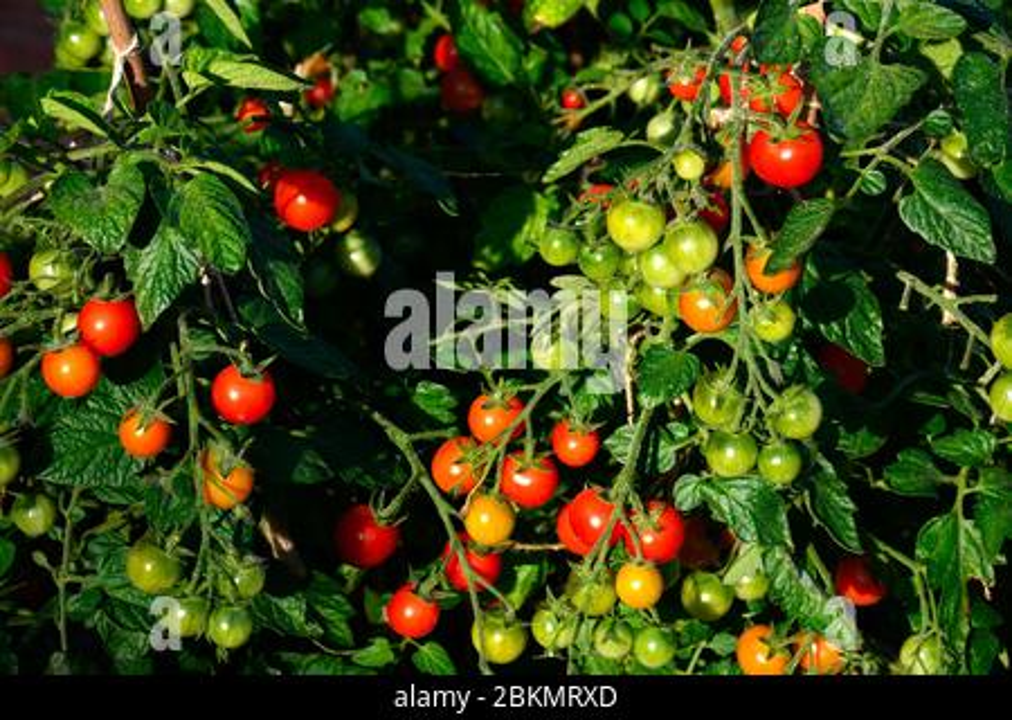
the green leaf at 97,437_width: 42 mm
the green cherry tomato at 635,226 real width: 23 mm
the ripe red tomato at 785,156 end-to-end length: 30 mm
